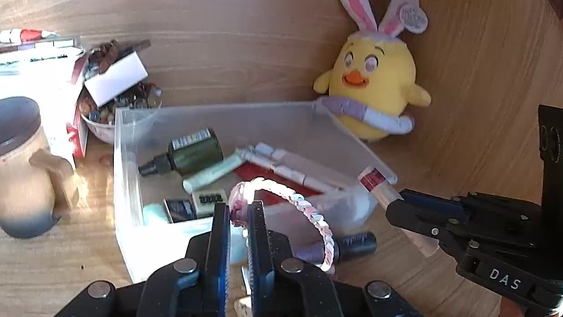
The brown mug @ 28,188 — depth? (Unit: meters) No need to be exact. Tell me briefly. Relative to the camera, the brown mug @ 28,188 sits at a depth of 0.18 m.
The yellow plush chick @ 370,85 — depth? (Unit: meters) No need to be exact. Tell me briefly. Relative to the camera, the yellow plush chick @ 370,85 sits at a depth of 0.38 m.
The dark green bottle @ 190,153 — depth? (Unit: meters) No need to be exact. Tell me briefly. Relative to the camera, the dark green bottle @ 190,153 sits at a depth of 0.29 m.
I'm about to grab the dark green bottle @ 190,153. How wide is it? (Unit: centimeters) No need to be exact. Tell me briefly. The dark green bottle @ 190,153 is approximately 4 cm in width.
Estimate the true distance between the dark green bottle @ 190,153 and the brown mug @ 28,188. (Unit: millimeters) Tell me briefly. distance from the dark green bottle @ 190,153 to the brown mug @ 28,188 is roughly 168 mm
